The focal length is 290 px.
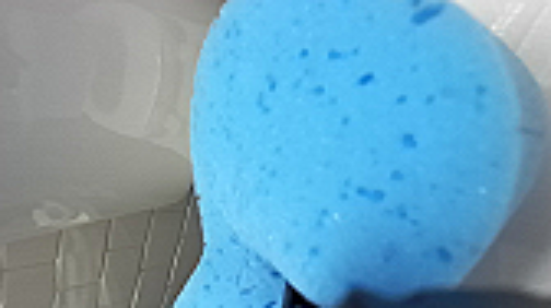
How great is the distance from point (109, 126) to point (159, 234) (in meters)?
0.410

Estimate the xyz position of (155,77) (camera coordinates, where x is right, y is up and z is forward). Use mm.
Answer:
(-128, 91, 326)

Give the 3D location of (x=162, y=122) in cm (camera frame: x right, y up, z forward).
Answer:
(-12.9, 4.1, 34.9)

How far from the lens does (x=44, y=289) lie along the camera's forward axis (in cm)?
54.3

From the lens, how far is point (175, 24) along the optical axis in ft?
1.060

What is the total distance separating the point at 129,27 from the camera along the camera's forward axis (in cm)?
29.6

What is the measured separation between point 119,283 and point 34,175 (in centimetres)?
45.6

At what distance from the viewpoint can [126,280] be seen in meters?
0.656

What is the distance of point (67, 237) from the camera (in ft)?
1.736

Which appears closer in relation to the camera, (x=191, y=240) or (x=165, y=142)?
(x=165, y=142)

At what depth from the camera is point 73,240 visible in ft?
1.769

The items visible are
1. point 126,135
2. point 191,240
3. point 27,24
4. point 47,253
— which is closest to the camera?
point 27,24

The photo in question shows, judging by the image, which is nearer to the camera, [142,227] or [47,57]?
[47,57]

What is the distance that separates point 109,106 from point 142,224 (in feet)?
1.264

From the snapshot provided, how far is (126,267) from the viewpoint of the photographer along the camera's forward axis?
2.103 feet

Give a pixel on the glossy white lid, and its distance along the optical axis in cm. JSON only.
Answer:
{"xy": [80, 122], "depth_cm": 29.7}

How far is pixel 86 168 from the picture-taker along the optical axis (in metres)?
0.321

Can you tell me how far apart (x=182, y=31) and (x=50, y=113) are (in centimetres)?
16.1
